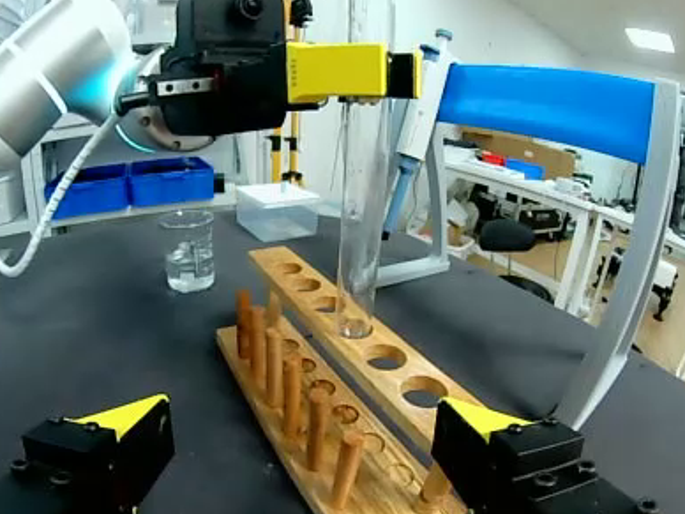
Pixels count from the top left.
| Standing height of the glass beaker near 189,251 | 8.0 centimeters |
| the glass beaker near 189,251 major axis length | 9.6 centimeters |
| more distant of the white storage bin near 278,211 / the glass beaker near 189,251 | the white storage bin |
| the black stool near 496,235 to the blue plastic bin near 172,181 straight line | 148.0 centimeters |
